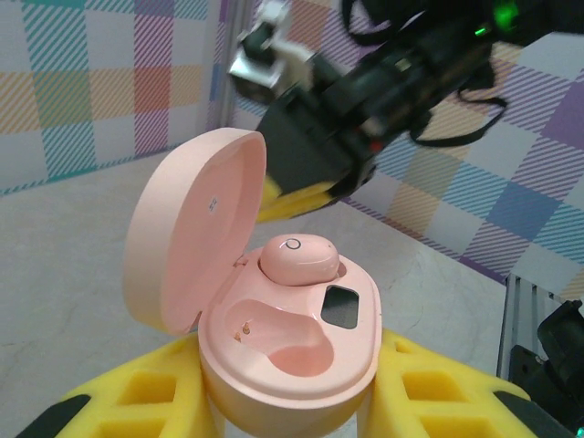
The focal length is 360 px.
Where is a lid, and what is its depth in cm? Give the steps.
Position in the image: (195, 213)
Opposite edges: (148, 325), (232, 129)
Apparent size = sqrt((232 - 148)^2 + (325 - 129)^2) = 213 px
Real size ≈ 4.4 cm
Depth = focal length * real size / apparent size = 360 * 4.4 / 213 = 7.4 cm
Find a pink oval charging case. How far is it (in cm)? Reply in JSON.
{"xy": [288, 351], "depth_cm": 7.6}
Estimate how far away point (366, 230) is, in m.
0.699
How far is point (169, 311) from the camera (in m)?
0.064
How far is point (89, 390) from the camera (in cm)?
6.9
